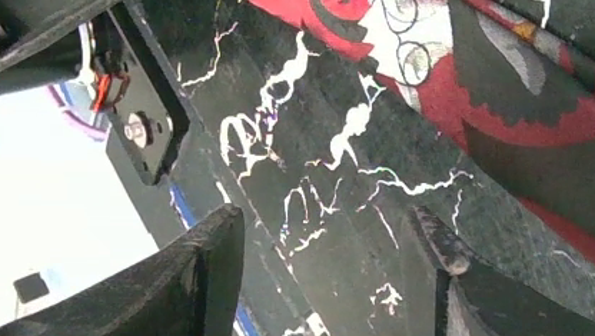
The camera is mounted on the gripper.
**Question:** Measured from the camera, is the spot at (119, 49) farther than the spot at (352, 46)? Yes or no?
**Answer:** yes

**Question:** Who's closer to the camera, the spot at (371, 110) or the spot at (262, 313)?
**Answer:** spot at (371, 110)

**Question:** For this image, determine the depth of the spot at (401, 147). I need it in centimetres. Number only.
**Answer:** 19.4

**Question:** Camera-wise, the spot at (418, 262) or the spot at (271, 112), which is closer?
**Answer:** spot at (418, 262)

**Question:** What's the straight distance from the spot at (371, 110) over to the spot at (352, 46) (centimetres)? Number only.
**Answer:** 3.1

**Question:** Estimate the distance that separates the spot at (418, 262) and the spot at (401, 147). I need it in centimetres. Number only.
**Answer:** 8.8

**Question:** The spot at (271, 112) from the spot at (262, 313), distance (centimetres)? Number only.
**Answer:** 11.5

